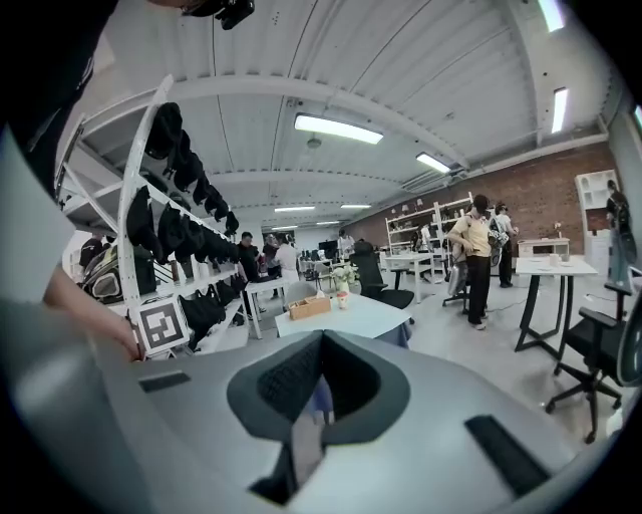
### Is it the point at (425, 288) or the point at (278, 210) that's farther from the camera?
The point at (278, 210).

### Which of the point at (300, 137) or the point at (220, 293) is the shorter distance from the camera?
The point at (220, 293).

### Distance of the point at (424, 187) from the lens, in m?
About 3.96 m.

